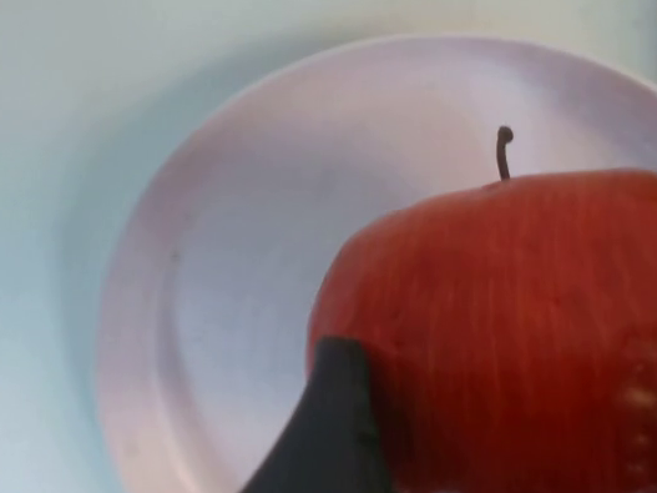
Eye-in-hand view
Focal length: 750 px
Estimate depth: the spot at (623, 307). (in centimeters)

about 9.3 cm

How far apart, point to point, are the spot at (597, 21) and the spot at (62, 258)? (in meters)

about 0.164 m

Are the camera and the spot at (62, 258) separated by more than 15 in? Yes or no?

no

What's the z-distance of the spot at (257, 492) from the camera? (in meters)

about 0.070 m

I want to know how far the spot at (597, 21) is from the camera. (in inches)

about 7.4 in

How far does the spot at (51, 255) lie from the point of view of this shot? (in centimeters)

about 23.2 cm

